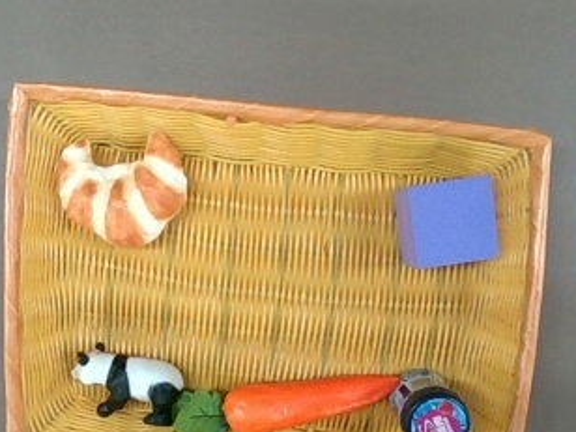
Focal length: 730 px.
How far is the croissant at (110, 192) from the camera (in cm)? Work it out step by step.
Physical span ≈ 9.6 cm
Edge pixels: (61, 199), (186, 183)
Span in the image = √((186 - 61)² + (199 - 183)²) = 126 px
Depth = focal length × physical span / span in the image = 730 × 9.6 / 126 = 55.6 cm
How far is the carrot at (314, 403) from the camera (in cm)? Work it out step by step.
Physical span ≈ 13.0 cm
Edge pixels: (223, 412), (383, 398)
Span in the image = √((383 - 223)² + (412 - 398)²) = 161 px
Depth = focal length × physical span / span in the image = 730 × 13.0 / 161 = 58.9 cm
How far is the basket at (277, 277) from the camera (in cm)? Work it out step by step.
Physical span ≈ 39.5 cm
Edge pixels: (6, 270), (536, 319)
Span in the image = √((536 - 6)² + (319 - 270)²) = 532 px
Depth = focal length × physical span / span in the image = 730 × 39.5 / 532 = 54.2 cm
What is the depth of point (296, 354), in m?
0.60
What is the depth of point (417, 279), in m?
0.59
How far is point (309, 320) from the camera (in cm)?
60.0
